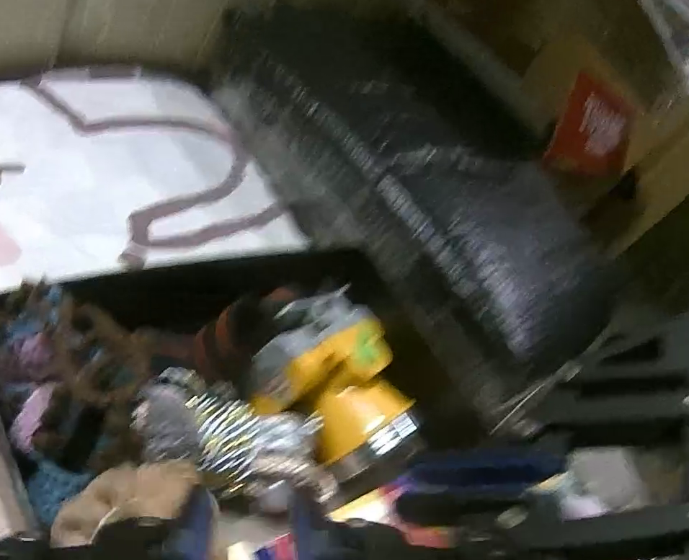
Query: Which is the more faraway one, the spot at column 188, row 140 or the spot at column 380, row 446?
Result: spot at column 188, row 140
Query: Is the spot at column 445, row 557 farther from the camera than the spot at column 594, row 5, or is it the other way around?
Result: spot at column 594, row 5
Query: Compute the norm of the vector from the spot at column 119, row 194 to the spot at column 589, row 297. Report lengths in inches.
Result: 13.7
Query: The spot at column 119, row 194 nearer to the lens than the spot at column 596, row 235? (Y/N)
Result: Y
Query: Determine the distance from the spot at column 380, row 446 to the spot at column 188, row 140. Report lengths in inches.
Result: 10.4
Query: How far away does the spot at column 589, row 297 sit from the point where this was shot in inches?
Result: 15.7
